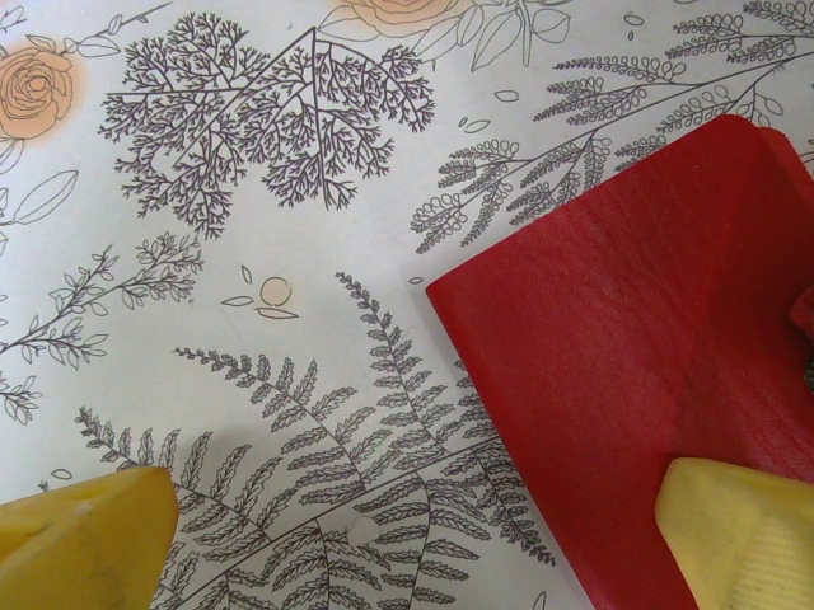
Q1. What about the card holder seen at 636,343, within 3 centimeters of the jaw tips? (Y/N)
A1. N

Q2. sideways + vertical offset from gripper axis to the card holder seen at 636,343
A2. right by 4.2 centimeters / up by 2.3 centimeters

